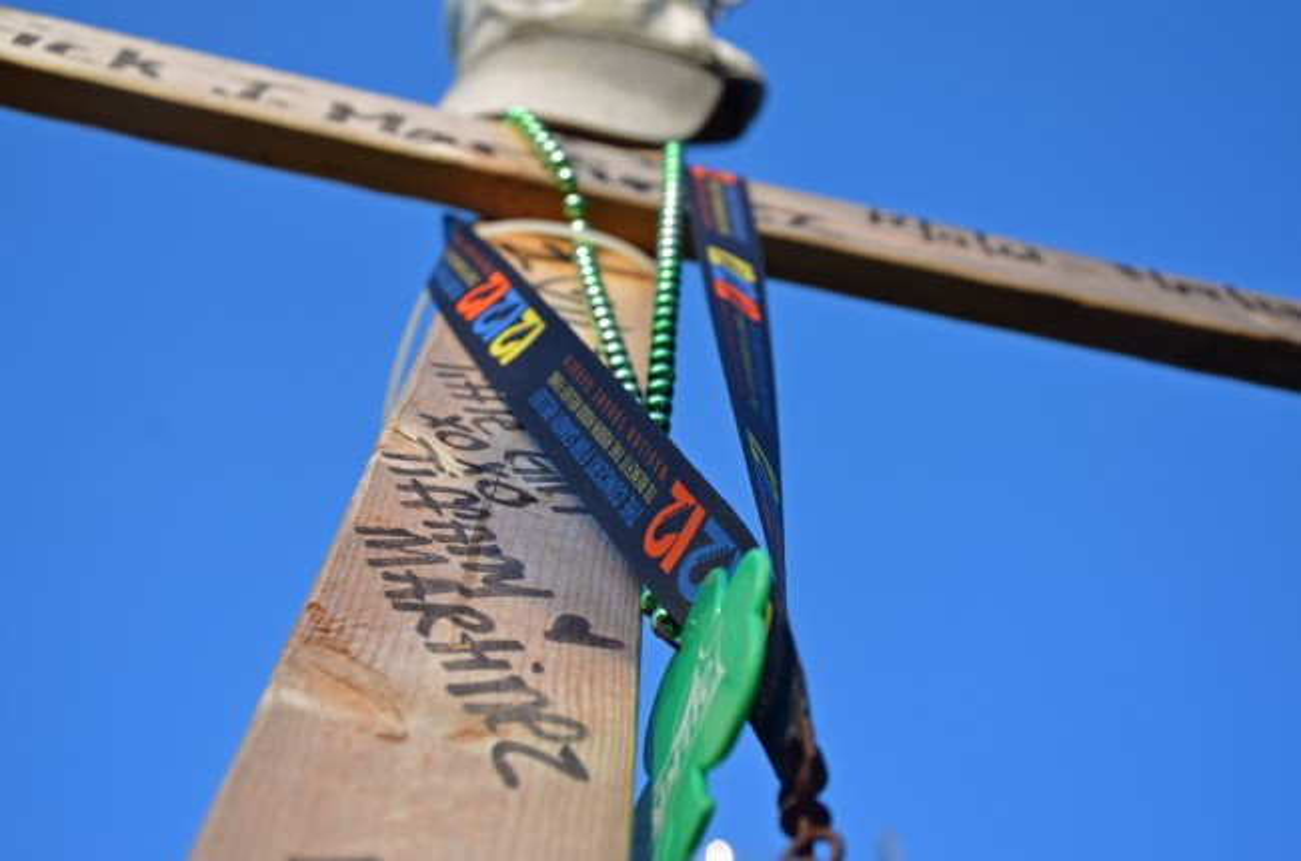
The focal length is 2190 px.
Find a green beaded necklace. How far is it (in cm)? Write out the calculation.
Pixel: (603, 299)
Edge pixels: (527, 111), (675, 643)
Size in pixels = sqrt((675 - 527)^2 + (643 - 111)^2) = 552 px
True size: about 19.1 cm
Distance = focal length * true size / size in pixels = 2190 * 19.1 / 552 = 75.8 cm
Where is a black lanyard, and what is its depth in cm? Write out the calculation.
Pixel: (627, 481)
Edge pixels: (447, 223), (825, 823)
Size in pixels = sqrt((825 - 447)^2 + (823 - 223)^2) = 709 px
True size: about 19.7 cm
Distance = focal length * true size / size in pixels = 2190 * 19.7 / 709 = 60.9 cm
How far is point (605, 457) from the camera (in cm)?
61.2
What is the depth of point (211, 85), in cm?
83.0
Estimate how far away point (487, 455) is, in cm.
64.5
